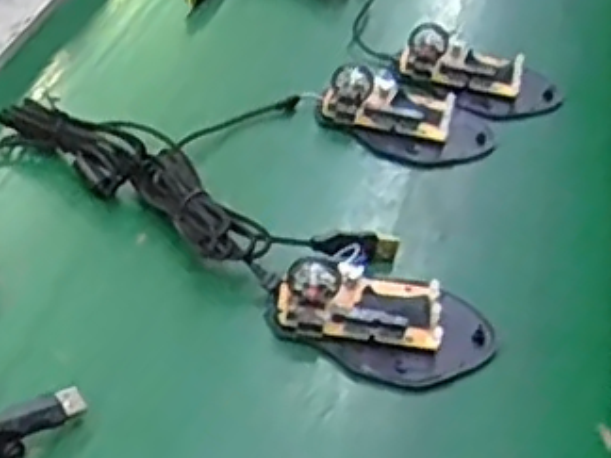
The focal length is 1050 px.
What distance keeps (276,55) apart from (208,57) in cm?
4.9

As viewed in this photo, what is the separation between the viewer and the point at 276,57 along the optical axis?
75.9cm

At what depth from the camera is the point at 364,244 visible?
55.3 cm

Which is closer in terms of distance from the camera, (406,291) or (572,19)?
(406,291)

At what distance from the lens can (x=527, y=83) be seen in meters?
0.718

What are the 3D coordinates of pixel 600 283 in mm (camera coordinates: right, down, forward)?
(159, 30, 585)

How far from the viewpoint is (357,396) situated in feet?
1.604

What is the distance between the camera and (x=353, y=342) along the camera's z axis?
1.659 ft

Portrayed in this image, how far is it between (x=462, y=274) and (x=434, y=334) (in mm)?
61

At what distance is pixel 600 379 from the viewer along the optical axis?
52.6 cm

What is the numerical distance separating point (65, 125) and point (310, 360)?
0.205 meters

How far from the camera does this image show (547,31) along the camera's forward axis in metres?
0.808

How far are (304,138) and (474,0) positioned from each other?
0.255m

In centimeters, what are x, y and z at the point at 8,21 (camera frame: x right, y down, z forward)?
(-20.6, -14.4, 72.4)

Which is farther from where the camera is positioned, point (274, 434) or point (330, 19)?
point (330, 19)

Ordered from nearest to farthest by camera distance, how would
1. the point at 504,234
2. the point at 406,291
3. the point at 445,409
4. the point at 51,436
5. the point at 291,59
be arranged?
the point at 51,436 < the point at 445,409 < the point at 406,291 < the point at 504,234 < the point at 291,59

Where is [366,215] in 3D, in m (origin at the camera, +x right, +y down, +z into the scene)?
(0.034, -0.007, 0.596)

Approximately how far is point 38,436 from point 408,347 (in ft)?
0.595

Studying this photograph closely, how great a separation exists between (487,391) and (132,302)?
0.178 m

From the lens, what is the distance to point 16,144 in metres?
0.609

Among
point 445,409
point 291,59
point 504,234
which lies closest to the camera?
point 445,409

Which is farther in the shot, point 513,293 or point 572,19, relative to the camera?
point 572,19

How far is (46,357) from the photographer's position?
480 mm
